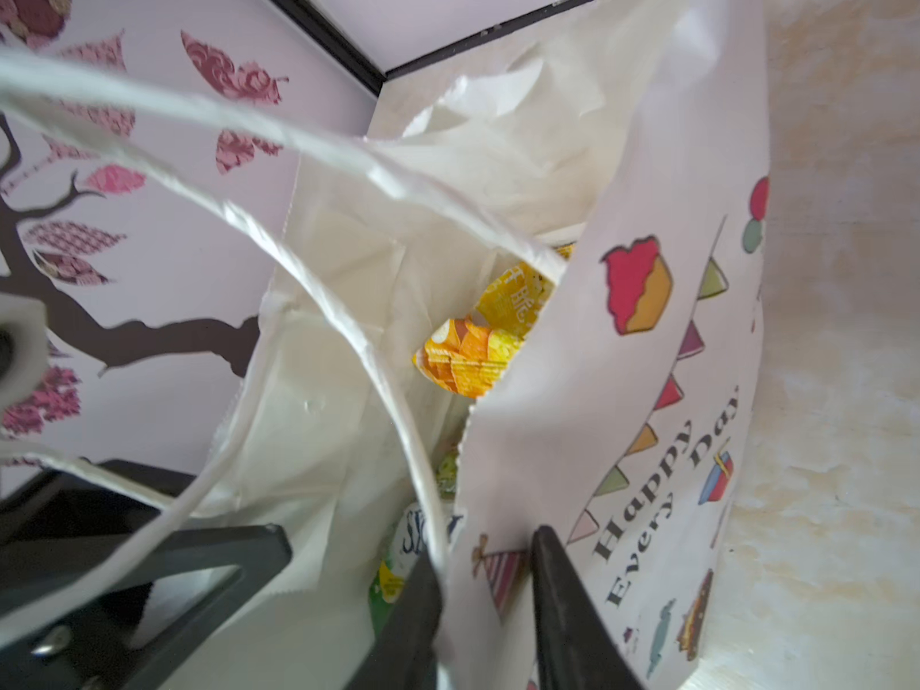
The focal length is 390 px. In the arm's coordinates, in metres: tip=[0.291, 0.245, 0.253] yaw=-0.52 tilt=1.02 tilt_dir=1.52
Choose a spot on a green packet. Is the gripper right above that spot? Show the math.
Green packet: pixel (407, 542)
Where the gripper would land: (686, 515)
Error right in the picture ~ -0.109 m
Error up in the picture ~ -0.009 m
Picture right, in the arm's axes = (cos(yaw), sin(yaw)) = (cos(-0.52), sin(-0.52)) = (0.868, -0.497)
Picture up, in the arm's axes = (-sin(yaw), cos(yaw)) = (0.497, 0.868)
Move = error right * picture right + error up * picture up = -0.109 * (0.868, -0.497) + (-0.009) * (0.497, 0.868) = (-0.099, 0.046) m
Target = tip + move = (0.291, 0.245) + (-0.099, 0.046) = (0.192, 0.291) m
Length of the move = sqrt((-0.099)**2 + 0.046**2) = 0.109 m
Lined up (within 0.02 m)? 0.109 >= 0.02, so no
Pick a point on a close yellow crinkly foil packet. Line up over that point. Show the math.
Close yellow crinkly foil packet: pixel (465, 341)
Where the gripper would land: (686, 515)
Error right in the picture ~ -0.052 m
Error up in the picture ~ 0.079 m
Picture right, in the arm's axes = (cos(yaw), sin(yaw)) = (cos(-0.52), sin(-0.52)) = (0.868, -0.497)
Picture up, in the arm's axes = (-sin(yaw), cos(yaw)) = (0.497, 0.868)
Move = error right * picture right + error up * picture up = -0.052 * (0.868, -0.497) + 0.079 * (0.497, 0.868) = (-0.006, 0.094) m
Target = tip + move = (0.291, 0.245) + (-0.006, 0.094) = (0.285, 0.339) m
Length of the move = sqrt((-0.006)**2 + 0.094**2) = 0.094 m
Already lined up (within 0.02 m)? 0.094 >= 0.02, so no
